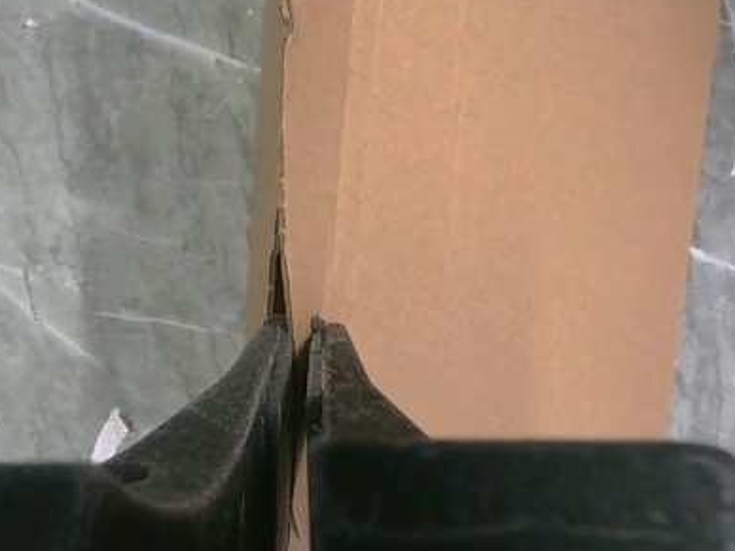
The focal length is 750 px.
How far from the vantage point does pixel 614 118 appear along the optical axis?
0.24 m

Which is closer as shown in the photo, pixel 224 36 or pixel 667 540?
pixel 667 540

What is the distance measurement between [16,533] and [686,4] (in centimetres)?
27.2

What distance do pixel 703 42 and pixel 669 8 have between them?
23 millimetres

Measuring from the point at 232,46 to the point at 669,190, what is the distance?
159 mm

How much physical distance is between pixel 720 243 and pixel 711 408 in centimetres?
6.4

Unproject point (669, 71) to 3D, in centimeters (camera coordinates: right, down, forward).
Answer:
(10.2, -6.9, 25.2)

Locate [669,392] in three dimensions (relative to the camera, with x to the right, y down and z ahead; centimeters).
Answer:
(11.2, 4.3, 28.2)

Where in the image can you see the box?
[512, 118]

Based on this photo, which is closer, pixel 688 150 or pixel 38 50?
pixel 38 50

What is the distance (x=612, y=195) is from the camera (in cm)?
24.5

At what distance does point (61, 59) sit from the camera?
0.19m

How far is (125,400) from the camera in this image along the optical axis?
21.0 cm

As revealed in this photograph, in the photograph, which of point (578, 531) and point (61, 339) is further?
point (61, 339)

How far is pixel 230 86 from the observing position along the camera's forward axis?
20.5cm

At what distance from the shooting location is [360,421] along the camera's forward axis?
0.310 ft

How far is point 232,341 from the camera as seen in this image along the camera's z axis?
21.8cm

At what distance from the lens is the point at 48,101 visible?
7.42 inches
